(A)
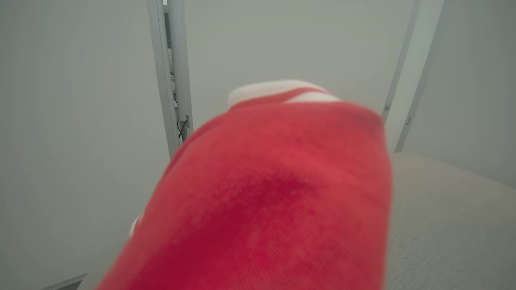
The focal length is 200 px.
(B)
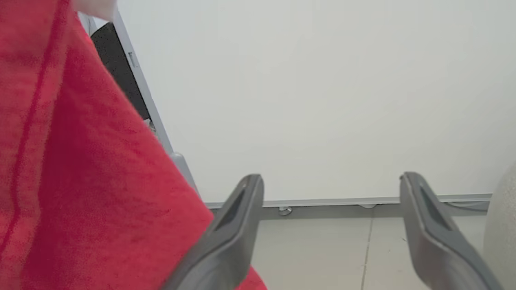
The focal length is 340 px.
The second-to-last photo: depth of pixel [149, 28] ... 43.1 cm
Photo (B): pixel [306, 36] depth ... 66.8 cm
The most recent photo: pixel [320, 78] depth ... 70.1 cm
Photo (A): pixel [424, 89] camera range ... 83.6 cm
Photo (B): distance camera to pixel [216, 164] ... 90.1 cm
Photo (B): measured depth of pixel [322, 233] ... 83.5 cm
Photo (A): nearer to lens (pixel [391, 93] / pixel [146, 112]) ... Pixel [146, 112]
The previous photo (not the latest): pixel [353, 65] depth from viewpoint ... 84.5 cm
